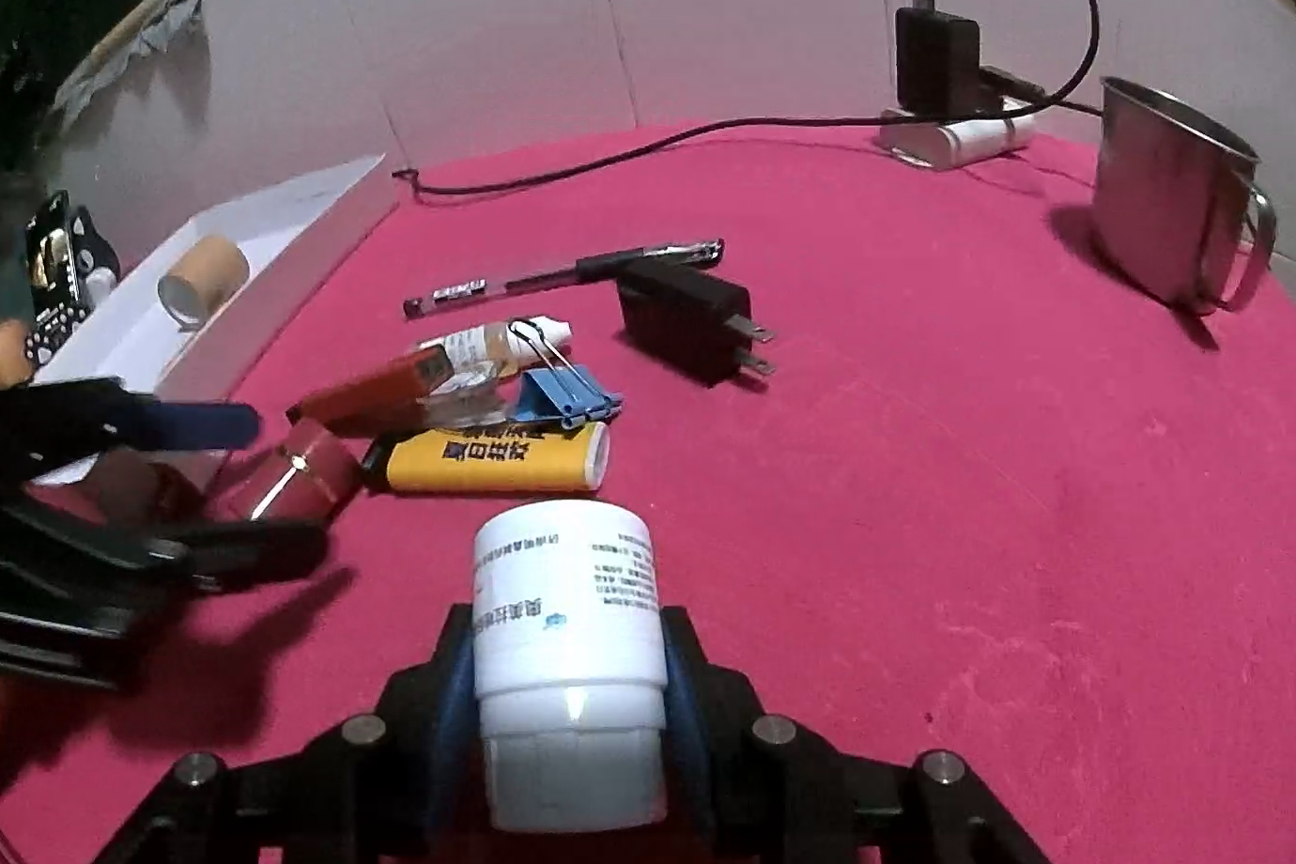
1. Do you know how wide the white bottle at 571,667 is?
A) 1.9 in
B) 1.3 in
B)
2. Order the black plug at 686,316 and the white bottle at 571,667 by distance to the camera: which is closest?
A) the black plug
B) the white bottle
B)
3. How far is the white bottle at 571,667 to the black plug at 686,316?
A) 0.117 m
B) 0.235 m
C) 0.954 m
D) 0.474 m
A)
